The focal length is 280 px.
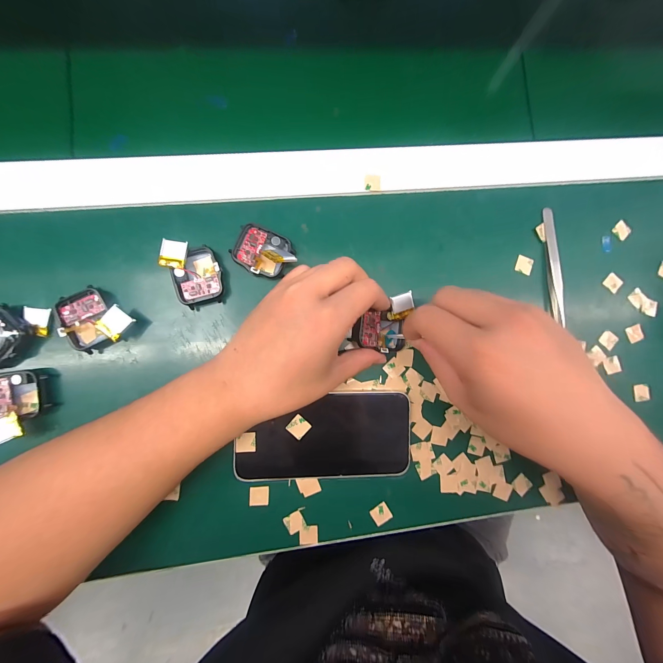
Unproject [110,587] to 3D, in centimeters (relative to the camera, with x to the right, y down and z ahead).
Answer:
(-77.0, 89.0, 98.0)

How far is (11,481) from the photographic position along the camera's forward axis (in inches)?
6.55

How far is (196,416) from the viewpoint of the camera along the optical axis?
17.7 centimetres

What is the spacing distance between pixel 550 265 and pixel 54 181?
113.6 centimetres

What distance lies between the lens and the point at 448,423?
25.0 centimetres

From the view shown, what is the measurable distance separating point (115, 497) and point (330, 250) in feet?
0.747

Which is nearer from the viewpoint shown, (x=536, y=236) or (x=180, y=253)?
(x=180, y=253)

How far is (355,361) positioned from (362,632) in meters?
0.206

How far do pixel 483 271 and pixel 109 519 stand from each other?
0.338m

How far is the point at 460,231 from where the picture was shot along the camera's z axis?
0.262 meters

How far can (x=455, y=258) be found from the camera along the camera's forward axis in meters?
0.259

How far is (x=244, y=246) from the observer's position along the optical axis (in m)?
0.231

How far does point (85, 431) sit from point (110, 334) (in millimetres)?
69

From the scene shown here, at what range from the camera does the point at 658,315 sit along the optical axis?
274 millimetres

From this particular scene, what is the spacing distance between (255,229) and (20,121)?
1403 millimetres

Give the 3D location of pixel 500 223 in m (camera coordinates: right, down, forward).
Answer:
(0.159, -0.102, 0.264)

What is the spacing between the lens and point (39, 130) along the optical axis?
3.302 ft

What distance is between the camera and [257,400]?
0.178 meters

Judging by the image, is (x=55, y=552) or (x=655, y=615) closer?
(x=55, y=552)

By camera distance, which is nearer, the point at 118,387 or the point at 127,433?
the point at 127,433

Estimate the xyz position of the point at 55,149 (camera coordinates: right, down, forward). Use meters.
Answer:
(-1.016, -0.668, 1.034)
